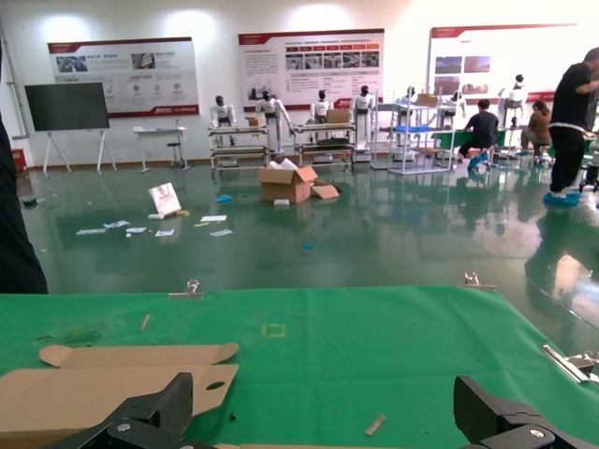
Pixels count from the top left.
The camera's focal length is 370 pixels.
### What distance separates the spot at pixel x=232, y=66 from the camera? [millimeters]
Looks like 6036 mm.

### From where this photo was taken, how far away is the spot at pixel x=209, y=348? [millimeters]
Around 583 mm.

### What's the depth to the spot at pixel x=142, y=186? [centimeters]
557.0 cm.

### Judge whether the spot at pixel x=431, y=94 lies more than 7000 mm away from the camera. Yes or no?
No

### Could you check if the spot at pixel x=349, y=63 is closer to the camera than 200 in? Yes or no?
No

